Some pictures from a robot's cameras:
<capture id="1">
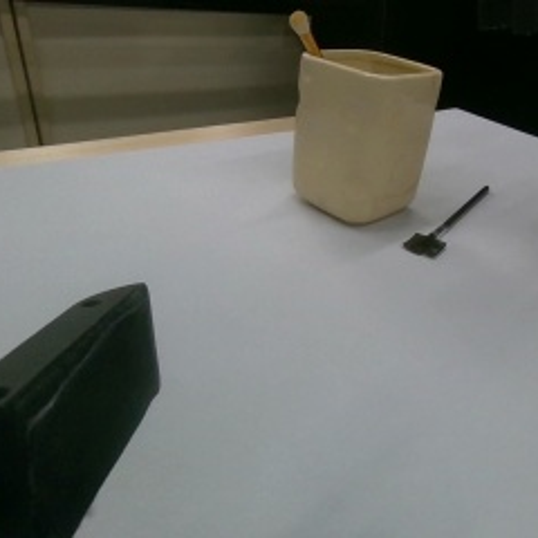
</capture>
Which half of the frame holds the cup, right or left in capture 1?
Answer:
Right.
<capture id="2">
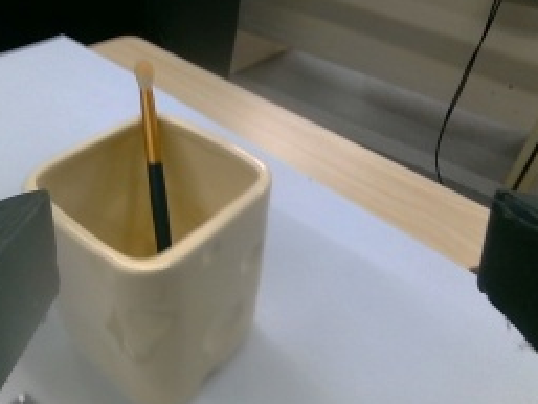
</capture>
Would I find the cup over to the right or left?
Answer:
Left.
